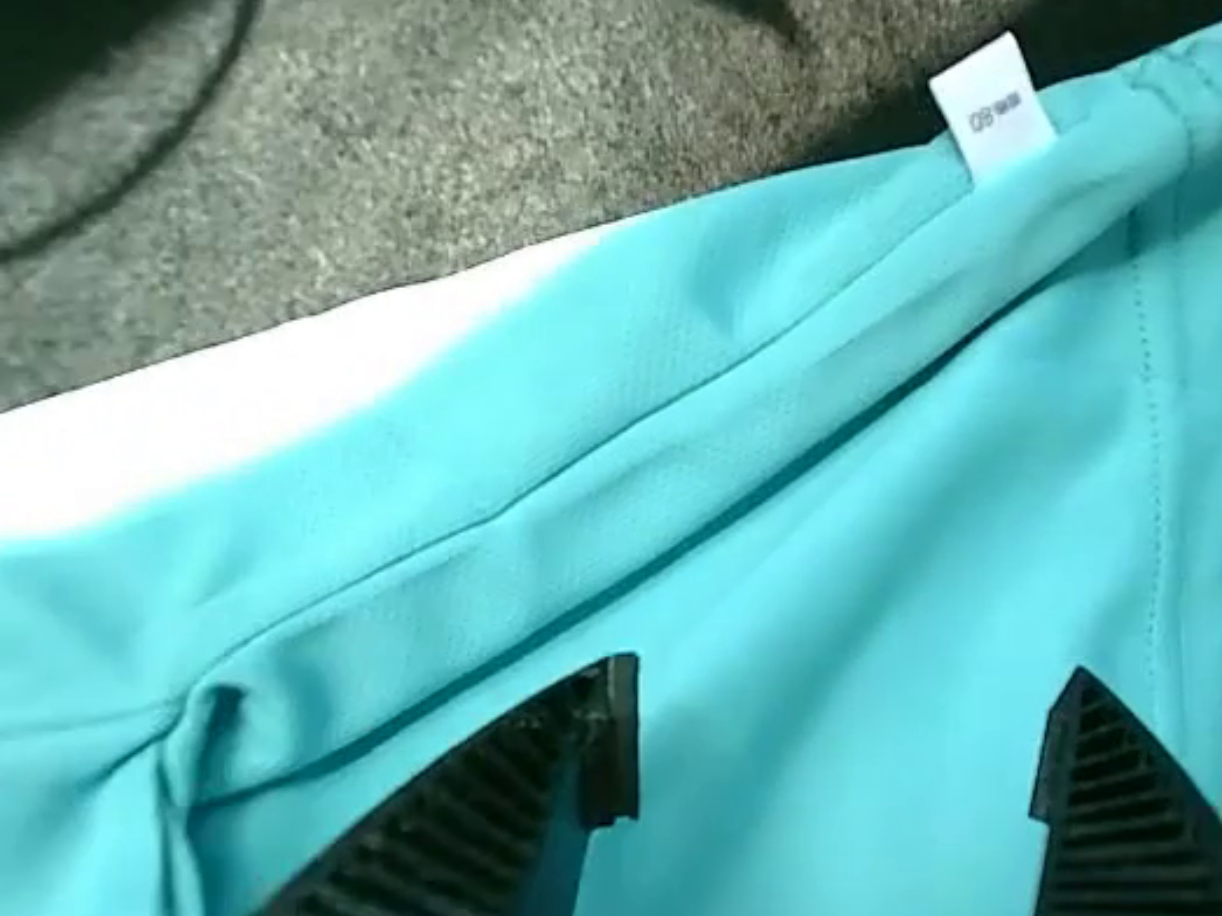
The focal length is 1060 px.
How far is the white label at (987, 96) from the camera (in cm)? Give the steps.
Physical size ~ 1.6 cm
Endpoints: (969, 57), (1016, 156)
Size in the image = sqrt((1016 - 969)**2 + (156 - 57)**2) = 110 px
Distance = focal length * physical size / size in the image = 1060 * 1.6 / 110 = 15.4 cm
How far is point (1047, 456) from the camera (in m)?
0.157
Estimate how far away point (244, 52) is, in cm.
15.6
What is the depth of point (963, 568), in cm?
15.6
